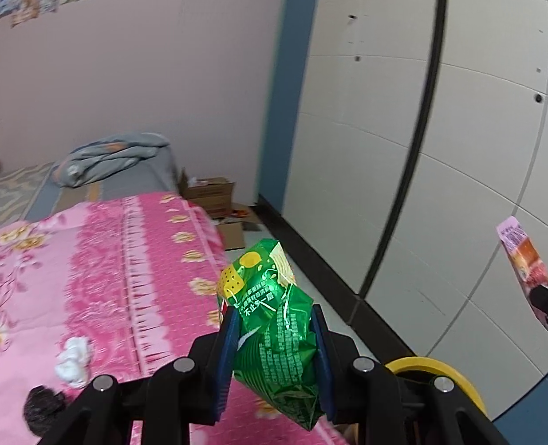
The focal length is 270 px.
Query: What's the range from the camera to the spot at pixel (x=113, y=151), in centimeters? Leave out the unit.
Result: 104.6
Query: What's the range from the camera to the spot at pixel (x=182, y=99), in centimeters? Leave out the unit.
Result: 143.6
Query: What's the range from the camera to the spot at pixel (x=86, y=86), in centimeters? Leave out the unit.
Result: 113.1
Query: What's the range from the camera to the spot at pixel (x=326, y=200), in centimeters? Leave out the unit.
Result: 124.3
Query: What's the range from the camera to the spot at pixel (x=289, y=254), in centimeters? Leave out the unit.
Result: 162.3
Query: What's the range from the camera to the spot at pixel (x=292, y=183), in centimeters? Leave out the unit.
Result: 150.2
